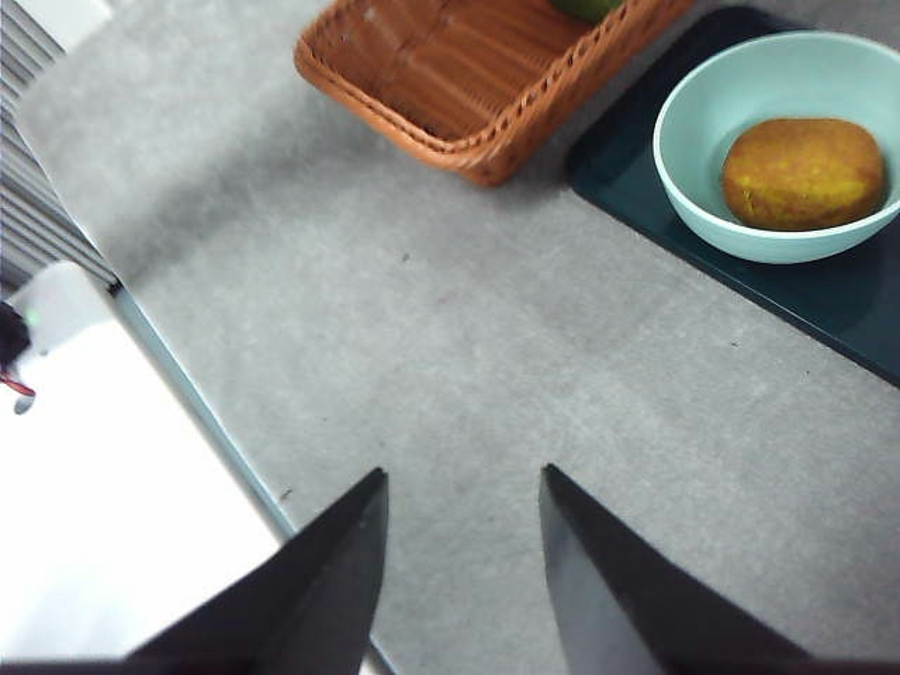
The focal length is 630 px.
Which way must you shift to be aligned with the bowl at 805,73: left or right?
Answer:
right
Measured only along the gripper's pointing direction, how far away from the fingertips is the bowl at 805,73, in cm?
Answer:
24.1 cm
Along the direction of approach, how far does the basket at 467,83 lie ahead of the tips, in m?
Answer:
0.369 m
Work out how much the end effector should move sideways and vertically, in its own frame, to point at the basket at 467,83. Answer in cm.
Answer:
right: 0.4 cm / up: 7.6 cm
